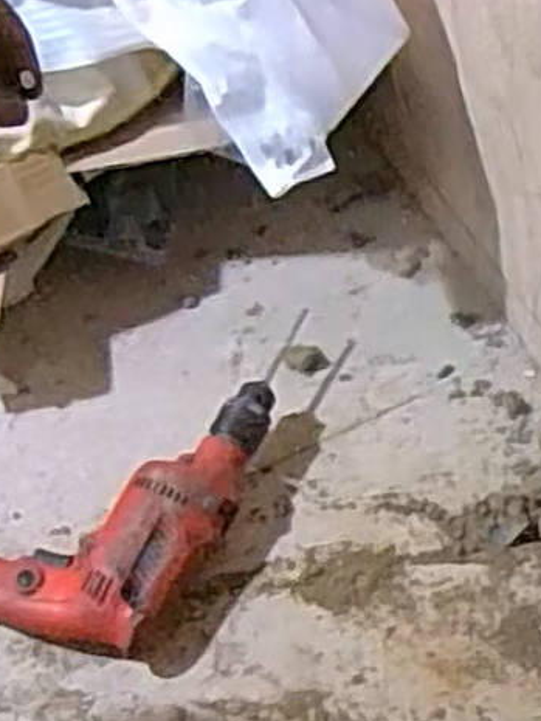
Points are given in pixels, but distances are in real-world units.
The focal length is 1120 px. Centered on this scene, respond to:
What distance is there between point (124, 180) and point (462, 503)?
41.1cm

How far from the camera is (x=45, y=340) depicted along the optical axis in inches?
38.95

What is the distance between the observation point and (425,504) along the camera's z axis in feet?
2.858

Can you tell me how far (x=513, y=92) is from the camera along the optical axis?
82.0 cm

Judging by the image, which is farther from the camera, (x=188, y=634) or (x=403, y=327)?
(x=403, y=327)

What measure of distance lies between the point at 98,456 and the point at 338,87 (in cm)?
34.7

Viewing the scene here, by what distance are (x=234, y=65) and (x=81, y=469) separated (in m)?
0.337

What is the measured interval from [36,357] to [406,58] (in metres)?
0.395

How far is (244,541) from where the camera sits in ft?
2.845

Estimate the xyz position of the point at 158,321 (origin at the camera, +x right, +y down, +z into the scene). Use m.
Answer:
(-0.097, -0.032, 0.982)

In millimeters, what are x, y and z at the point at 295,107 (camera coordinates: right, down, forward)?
(18, -178, 827)

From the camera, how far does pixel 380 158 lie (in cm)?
98.8

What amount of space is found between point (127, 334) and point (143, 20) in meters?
0.263

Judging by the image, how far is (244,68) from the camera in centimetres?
82.8

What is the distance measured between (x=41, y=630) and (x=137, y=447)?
175mm

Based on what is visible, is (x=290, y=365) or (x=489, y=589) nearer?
(x=489, y=589)

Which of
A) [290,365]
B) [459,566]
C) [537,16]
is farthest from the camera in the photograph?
[290,365]

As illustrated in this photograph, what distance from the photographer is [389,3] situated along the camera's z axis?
829 mm

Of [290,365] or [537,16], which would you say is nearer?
[537,16]

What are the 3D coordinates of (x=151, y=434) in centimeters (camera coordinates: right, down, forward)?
(-10.0, 6.2, 93.3)

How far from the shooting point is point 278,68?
82.9 cm

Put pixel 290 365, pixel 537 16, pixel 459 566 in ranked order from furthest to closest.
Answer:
pixel 290 365
pixel 459 566
pixel 537 16

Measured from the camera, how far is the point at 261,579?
84.9 cm
